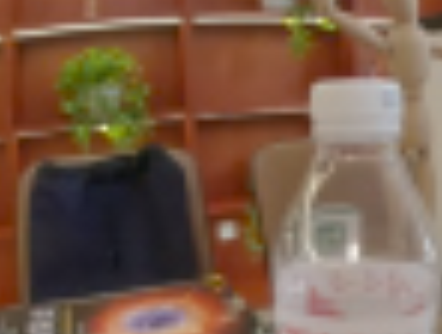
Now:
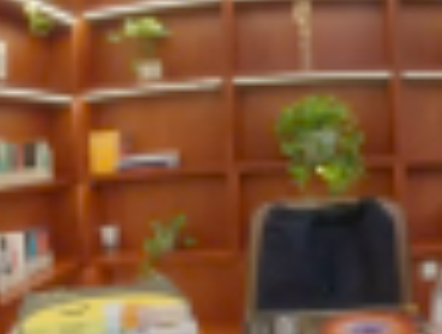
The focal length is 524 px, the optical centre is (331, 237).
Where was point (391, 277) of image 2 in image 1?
[184, 241]
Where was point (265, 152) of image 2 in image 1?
[45, 113]
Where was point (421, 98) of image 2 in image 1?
[213, 45]
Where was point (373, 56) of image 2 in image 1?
[163, 1]
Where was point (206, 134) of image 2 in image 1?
out of view
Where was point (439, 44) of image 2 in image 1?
out of view
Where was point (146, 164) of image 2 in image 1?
out of view
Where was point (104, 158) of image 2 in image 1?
out of view
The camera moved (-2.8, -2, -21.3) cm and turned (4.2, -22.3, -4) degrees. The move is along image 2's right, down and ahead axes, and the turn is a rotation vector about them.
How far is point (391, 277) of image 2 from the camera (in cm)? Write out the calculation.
Same point in image 1: (184, 241)
Lens distortion: small
Corrected for the turn = (184, 241) rotated by (-4.2, 22.3, 4) degrees = (390, 276)
Disparity in x = 390 - 391 = -1 px, too small to triangulate
Depth ~ 114.5 cm
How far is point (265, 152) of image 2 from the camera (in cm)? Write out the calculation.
Same point in image 1: (45, 113)
Lens distortion: too large to triangulate
Depth ~ 260.8 cm
